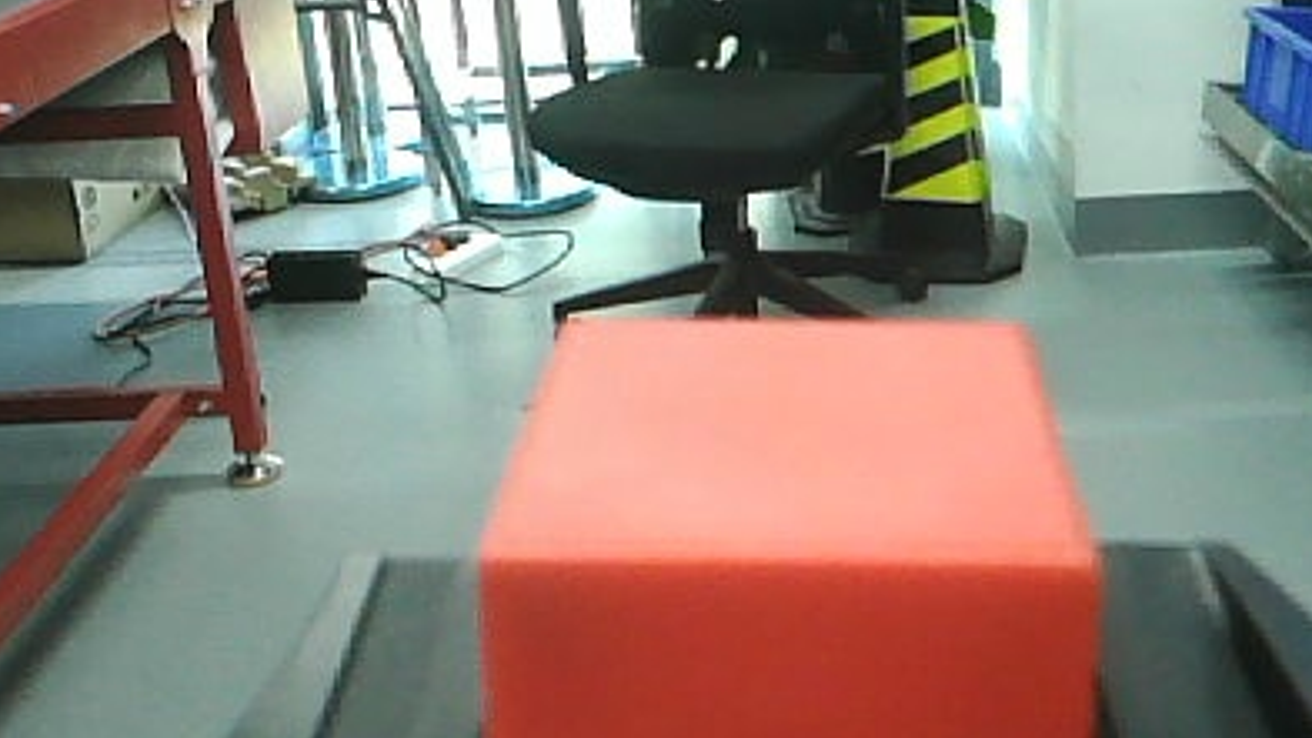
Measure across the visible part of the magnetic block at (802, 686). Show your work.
Actual size ≈ 3.1 cm
Edges: (482, 686), (1096, 686)
Size in the image = 1096 − 482 = 614 px
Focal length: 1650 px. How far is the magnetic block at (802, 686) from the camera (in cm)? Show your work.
Distance from the camera = focal length × actual size ÷ size in the image = 1650 × 3.1 ÷ 614 = 8.3 cm
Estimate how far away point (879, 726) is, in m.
0.084
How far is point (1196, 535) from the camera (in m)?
2.060
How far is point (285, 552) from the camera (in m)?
2.178
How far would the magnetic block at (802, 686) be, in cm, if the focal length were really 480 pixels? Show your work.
Distance from the camera = focal length × actual size ÷ size in the image = 480 × 3.1 ÷ 614 = 2.4 cm
